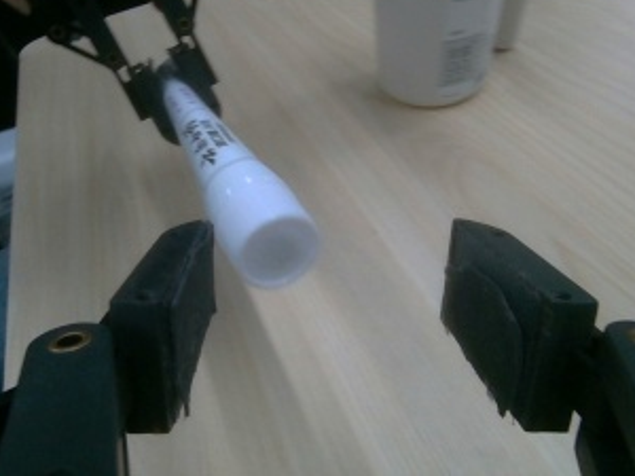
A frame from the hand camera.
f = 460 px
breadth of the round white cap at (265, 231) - 2.5 centimeters.
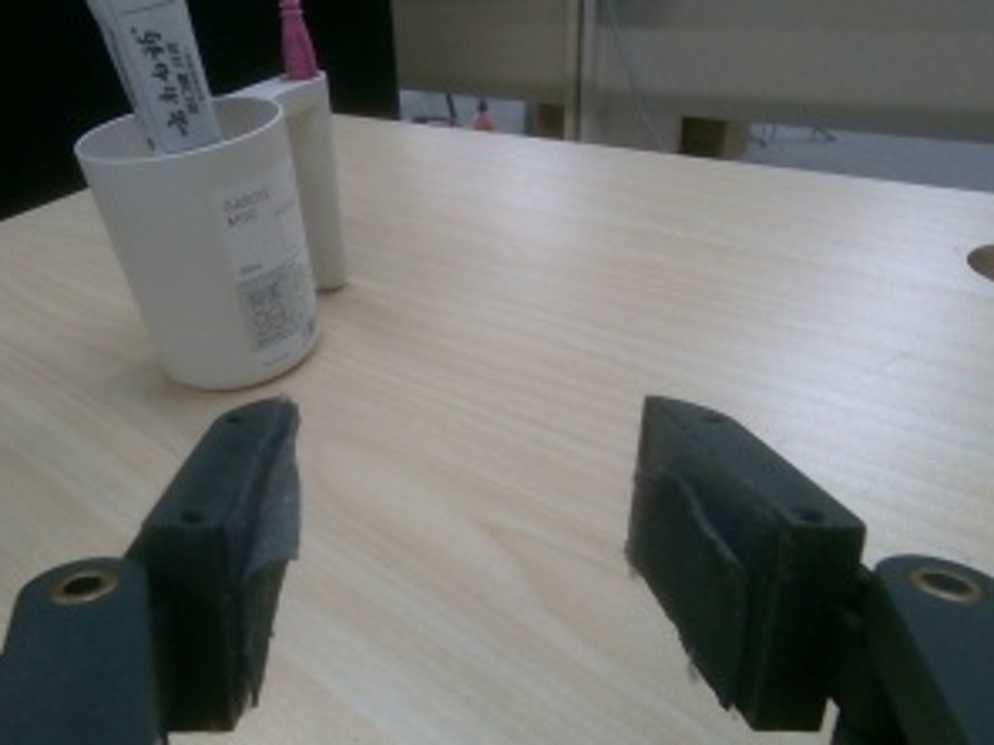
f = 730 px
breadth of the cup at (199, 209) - 6.7 centimeters.
